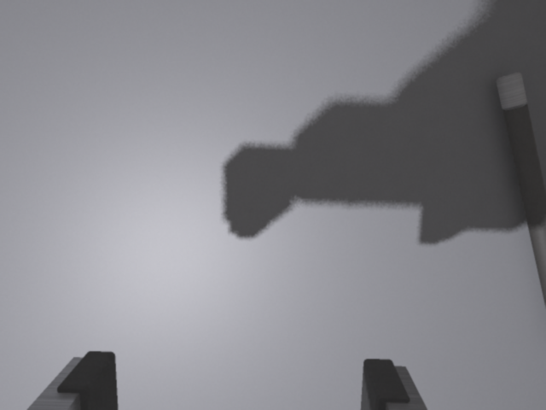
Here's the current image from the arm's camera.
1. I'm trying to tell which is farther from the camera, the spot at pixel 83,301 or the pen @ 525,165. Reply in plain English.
Of the spot at pixel 83,301 and the pen @ 525,165, the one sitting further away is the spot at pixel 83,301.
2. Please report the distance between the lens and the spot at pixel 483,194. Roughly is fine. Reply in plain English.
From the lens, the spot at pixel 483,194 is about 19cm away.
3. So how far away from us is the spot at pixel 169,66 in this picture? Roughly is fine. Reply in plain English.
The spot at pixel 169,66 has a depth from the camera of 18cm.
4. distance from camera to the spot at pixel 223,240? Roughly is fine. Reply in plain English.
The camera is separated from the spot at pixel 223,240 by 20cm.
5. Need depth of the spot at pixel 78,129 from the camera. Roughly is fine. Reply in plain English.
Judging by eye, the spot at pixel 78,129 is 19cm from the camera.
